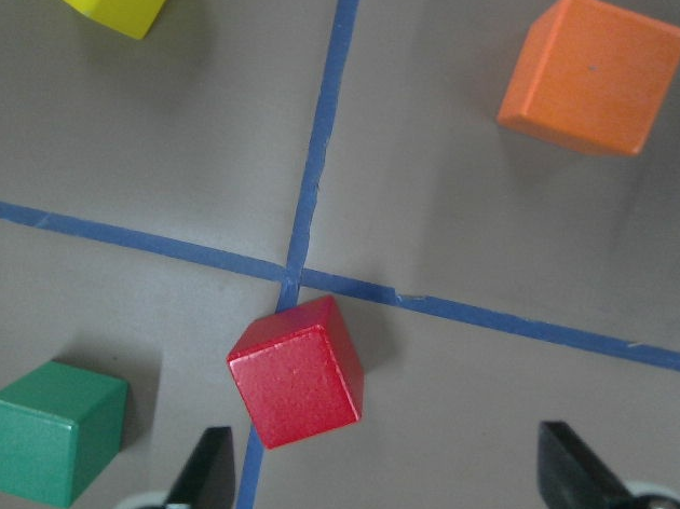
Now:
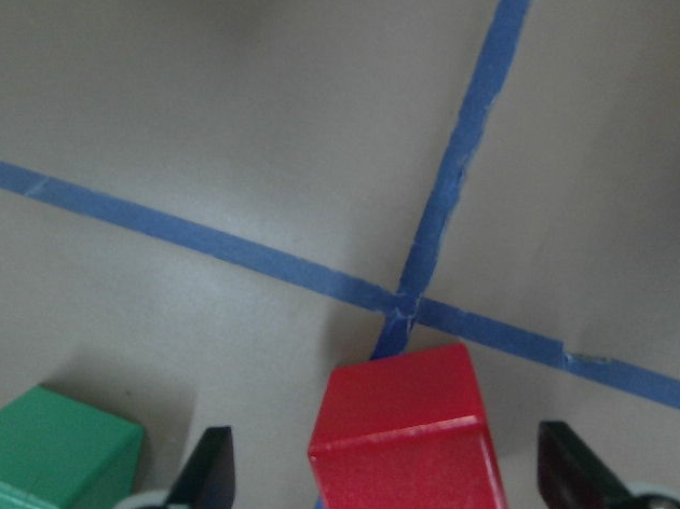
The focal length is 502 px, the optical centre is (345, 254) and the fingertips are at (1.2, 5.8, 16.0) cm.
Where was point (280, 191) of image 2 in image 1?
[204, 208]
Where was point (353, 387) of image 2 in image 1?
[259, 327]
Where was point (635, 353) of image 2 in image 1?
[438, 290]
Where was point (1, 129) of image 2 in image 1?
[16, 184]
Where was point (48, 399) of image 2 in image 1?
[58, 368]
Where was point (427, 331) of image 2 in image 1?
[309, 290]
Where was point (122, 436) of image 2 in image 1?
[112, 387]
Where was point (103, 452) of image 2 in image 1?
[100, 394]
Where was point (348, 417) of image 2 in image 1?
[252, 341]
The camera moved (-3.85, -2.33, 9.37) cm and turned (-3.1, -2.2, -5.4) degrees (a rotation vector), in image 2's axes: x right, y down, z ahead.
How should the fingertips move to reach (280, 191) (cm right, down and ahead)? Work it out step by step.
In image 1: (204, 208)
Lens distortion: small
Corrected for the turn = (204, 208) rotated by (3.1, 2.2, 5.4) degrees = (230, 169)
Disparity in x = 230 - 280 = -50 px
Pixels from centre = 230 - 345 = -115 px
Depth = (focal length * move right - pixels from centre * move ahead) / disparity = (502 * (-3.85) - (-115) * 9.37) / (-50) = (-1932.7 - (-1077.55)) / (-50) = -855.15 / (-50) = 17.1 cm
Right of the camera = (x - centre x) * depth / focal length = (280 - 345) * 17.1 / 502 = -2.2 cm
Down from the camera = (y - centre y) * depth / focal length = (191 - 254) * 17.1 / 502 = -2.1 cm
From the fingertips = (right, down, depth) - fingertips = (-2.2, -2.1, 17.1) - (1.2, 5.8, 16.0) = (-3.4, -7.9, 1.1) cm
Between the fingers? no
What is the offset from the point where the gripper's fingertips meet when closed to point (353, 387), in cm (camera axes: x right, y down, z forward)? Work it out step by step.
In image 1: (259, 327)
Lens distortion: small
Corrected for the turn = (259, 327) rotated by (3.1, 2.2, 5.4) degrees = (274, 292)
Disparity in y = 292 - 387 = -95 px
Pixels from centre = 292 - 254 = 38 px
Depth = (focal length * move down - pixels from centre * move ahead) / disparity = (502 * (-2.33) - 38 * 9.37) / (-95) = (-1169.66 - 356.06) / (-95) = -1525.72 / (-95) = 16.1 cm
Right of the camera = (x - centre x) * depth / focal length = (353 - 345) * 16.1 / 502 = 0.3 cm
Down from the camera = (y - centre y) * depth / focal length = (387 - 254) * 16.1 / 502 = 4.3 cm
From the fingertips = (right, down, depth) - fingertips = (0.3, 4.3, 16.1) - (1.2, 5.8, 16.0) = (-0.9, -1.5, 0.1) cm
Between the fingers? maybe
